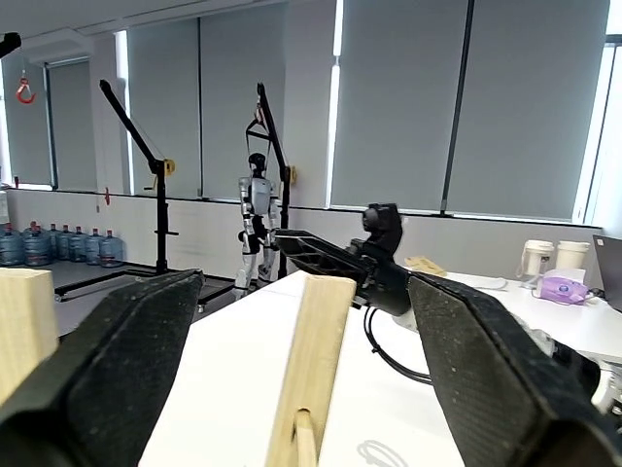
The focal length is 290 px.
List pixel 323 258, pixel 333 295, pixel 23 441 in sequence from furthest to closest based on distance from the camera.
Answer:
pixel 323 258 → pixel 333 295 → pixel 23 441

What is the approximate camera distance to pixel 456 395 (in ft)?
0.228

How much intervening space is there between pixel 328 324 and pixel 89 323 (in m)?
0.115

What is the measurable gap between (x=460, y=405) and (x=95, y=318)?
0.266ft

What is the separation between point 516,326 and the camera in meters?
0.062

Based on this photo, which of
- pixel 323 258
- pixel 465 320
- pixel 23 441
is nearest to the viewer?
pixel 23 441

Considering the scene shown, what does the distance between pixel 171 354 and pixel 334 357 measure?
9.6cm

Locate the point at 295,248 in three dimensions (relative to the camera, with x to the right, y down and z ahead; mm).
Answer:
(-12, -5, 243)

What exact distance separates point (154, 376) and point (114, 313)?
0.060 feet

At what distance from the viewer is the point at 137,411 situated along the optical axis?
63mm

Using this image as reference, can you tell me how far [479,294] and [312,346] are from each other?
10.1cm

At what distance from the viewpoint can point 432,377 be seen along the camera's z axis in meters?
0.083

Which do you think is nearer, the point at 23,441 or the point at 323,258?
the point at 23,441

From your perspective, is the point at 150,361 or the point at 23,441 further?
the point at 150,361

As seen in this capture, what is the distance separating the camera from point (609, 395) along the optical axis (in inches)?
10.24

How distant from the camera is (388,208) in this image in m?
0.264

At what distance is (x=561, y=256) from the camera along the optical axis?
1009 mm

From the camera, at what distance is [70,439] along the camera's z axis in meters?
0.046

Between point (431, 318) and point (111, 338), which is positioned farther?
point (431, 318)

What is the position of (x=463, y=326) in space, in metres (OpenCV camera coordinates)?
(0.035, 0.016, 0.067)

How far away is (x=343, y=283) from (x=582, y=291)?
3.606ft

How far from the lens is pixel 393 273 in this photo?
0.272 meters

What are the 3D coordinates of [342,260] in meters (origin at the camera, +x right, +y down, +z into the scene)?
(0.027, 0.005, 0.250)
